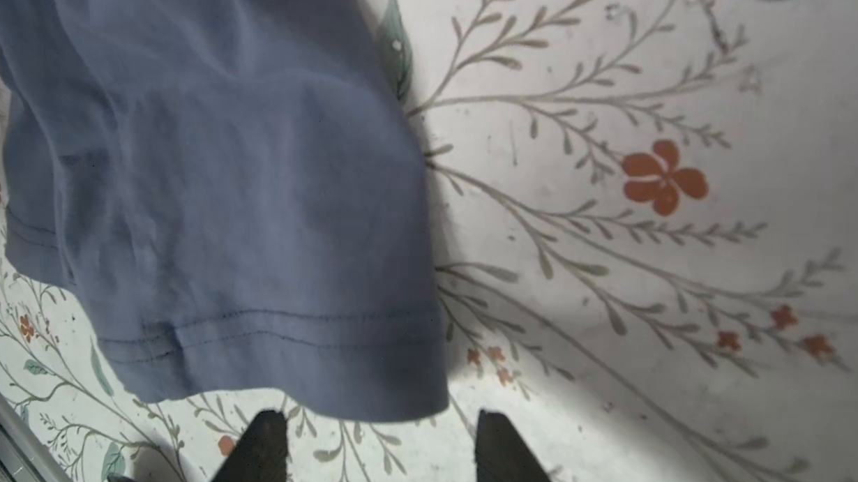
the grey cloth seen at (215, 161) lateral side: Left
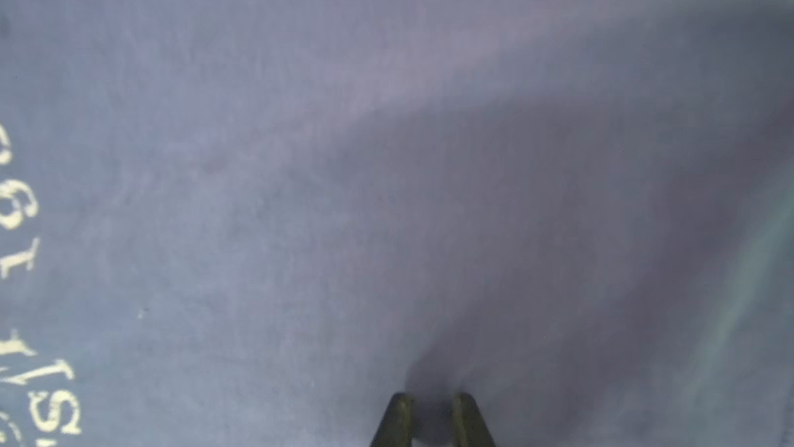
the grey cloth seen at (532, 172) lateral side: Right
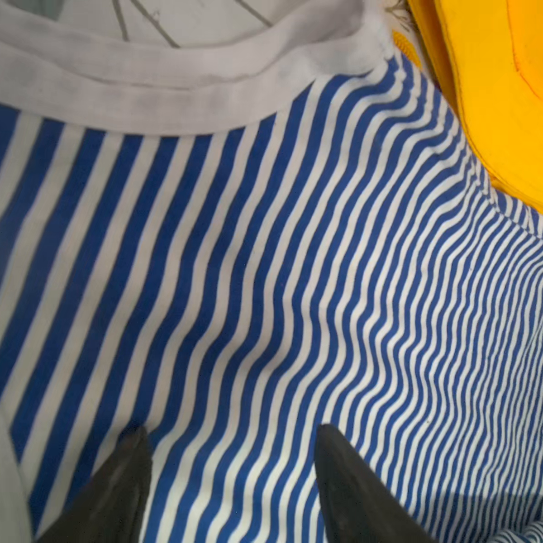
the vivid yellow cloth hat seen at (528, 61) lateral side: Right
